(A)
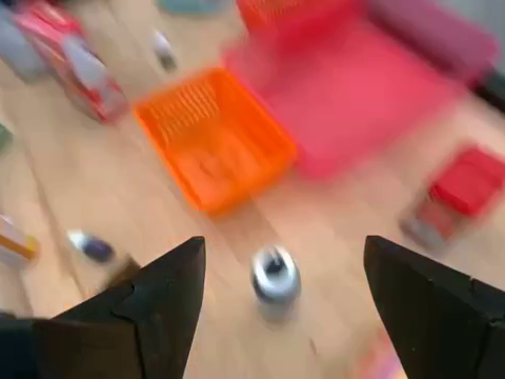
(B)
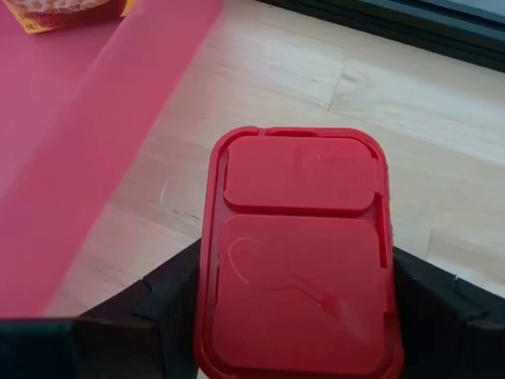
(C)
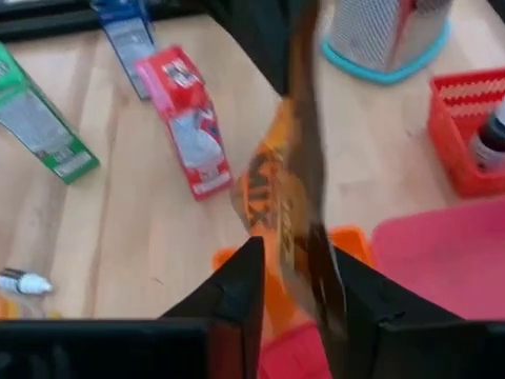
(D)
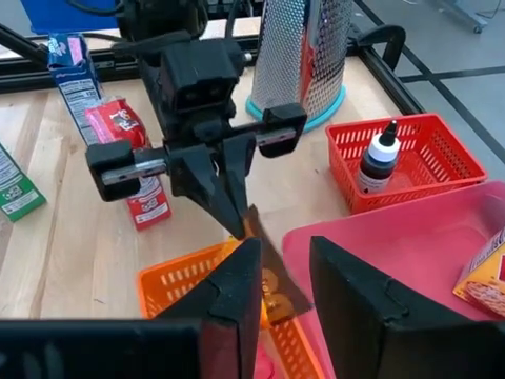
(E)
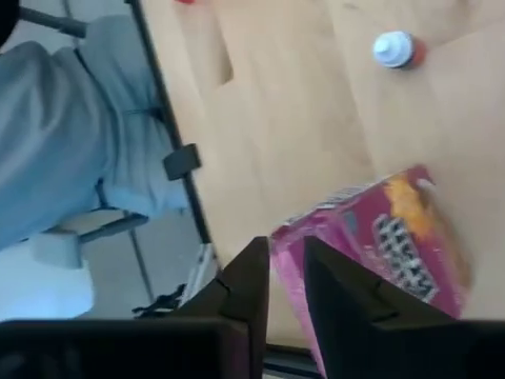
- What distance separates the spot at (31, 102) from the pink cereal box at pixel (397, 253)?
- 716 mm
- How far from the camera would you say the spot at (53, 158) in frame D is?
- 449 mm
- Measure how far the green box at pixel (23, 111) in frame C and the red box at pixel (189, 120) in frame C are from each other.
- 146 mm
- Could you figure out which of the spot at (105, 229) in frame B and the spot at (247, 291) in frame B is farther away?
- the spot at (105, 229) in frame B
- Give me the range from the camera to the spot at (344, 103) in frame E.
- 233 mm
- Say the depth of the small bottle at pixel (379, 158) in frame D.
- 338 mm
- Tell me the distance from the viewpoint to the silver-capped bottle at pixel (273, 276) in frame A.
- 234 mm
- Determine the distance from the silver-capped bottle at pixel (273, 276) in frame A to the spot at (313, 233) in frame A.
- 114 mm
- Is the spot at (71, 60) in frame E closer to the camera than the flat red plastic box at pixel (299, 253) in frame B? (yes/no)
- no
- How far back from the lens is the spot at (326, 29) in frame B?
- 214 mm
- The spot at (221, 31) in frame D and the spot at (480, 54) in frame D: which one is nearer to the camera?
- the spot at (221, 31) in frame D
